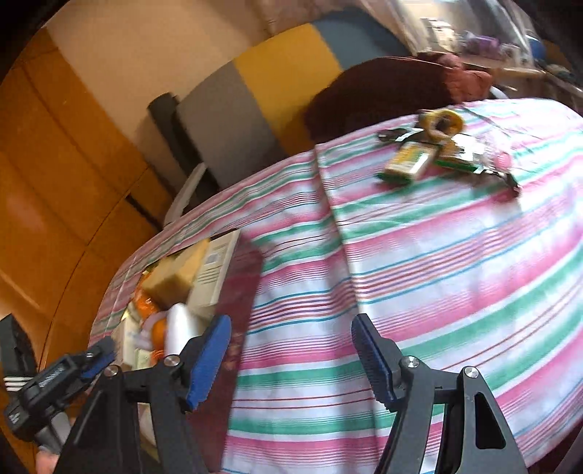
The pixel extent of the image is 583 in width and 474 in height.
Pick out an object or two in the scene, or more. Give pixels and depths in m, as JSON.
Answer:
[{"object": "tape roll", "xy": [440, 122], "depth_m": 0.216}, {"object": "tin", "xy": [244, 284], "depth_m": 0.236}]

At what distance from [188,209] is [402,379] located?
117.5cm

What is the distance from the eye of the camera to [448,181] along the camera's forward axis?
0.710ft

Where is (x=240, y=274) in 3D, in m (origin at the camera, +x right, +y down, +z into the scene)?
(-0.053, 0.020, 0.233)

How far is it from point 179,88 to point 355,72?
958 millimetres

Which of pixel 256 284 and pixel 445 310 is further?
pixel 256 284

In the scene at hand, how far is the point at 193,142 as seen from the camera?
0.91 m

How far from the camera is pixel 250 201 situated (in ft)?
1.31

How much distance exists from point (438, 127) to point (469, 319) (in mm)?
255

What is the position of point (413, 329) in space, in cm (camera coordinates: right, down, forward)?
(9.4, 5.6, 14.7)

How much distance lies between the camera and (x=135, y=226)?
3.303 feet

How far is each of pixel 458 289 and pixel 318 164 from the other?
0.978 feet

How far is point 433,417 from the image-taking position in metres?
0.10

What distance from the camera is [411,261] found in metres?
0.18

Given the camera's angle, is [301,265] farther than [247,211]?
No

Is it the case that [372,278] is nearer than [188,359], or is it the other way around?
[188,359]

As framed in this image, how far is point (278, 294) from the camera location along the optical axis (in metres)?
0.23

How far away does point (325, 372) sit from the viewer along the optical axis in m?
0.17
